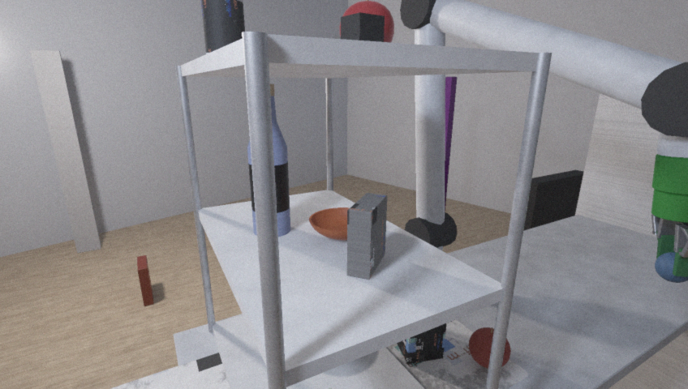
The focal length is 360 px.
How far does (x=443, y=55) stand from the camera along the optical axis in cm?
29.6

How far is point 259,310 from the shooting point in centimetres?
38.2

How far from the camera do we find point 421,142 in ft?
2.77

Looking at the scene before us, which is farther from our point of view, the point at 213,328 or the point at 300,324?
the point at 213,328

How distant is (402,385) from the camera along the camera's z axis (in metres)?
0.61

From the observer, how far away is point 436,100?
81.5cm

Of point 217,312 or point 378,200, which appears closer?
point 378,200

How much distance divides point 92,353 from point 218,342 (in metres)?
1.64

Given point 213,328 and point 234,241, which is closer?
point 234,241

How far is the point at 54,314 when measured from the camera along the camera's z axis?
217.4 centimetres

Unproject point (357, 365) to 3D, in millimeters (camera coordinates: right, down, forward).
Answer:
(24, 312, 658)

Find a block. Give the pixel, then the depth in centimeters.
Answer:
(363, 27), 30.7 centimeters

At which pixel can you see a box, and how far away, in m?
(366,235), 0.427 m

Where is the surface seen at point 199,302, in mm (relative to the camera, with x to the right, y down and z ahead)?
(-916, 689, 2292)

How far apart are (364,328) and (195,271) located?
2.61 metres

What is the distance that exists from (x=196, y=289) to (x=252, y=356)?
1970 mm

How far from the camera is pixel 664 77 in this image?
0.45m

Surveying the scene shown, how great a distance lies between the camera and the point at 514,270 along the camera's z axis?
0.41 m

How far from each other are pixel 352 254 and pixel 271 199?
21.3 cm
